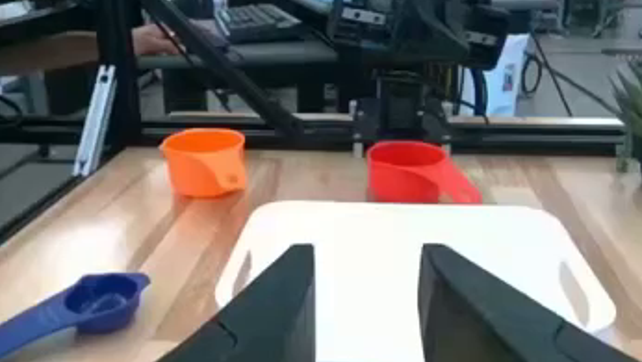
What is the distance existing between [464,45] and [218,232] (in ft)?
0.933

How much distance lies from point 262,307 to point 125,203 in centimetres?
57.0

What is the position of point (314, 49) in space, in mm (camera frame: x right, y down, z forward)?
(-13, -252, 1150)

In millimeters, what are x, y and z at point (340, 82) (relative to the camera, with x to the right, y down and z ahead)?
(35, -181, 1106)

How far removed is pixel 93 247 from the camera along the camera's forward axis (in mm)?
520

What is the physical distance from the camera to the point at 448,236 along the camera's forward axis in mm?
396

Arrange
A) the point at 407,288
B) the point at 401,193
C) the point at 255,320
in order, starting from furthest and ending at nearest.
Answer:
the point at 401,193, the point at 407,288, the point at 255,320

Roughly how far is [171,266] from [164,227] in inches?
3.11

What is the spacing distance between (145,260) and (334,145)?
13.20 inches

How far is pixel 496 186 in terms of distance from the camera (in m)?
0.663

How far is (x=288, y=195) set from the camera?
64.1 cm

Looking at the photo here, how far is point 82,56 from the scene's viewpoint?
0.722 m

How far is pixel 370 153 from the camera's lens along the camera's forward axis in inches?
24.78

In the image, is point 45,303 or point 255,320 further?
point 45,303

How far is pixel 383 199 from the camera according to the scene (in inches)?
23.81

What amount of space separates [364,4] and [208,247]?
0.870 feet

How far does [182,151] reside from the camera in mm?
662

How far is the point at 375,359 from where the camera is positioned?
0.998ft

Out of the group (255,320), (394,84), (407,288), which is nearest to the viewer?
(255,320)

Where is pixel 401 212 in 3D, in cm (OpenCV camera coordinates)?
(5.4, 2.1, 40.7)

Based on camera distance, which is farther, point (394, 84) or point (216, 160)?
point (394, 84)

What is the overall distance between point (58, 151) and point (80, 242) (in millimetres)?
283

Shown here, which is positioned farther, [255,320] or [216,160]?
[216,160]
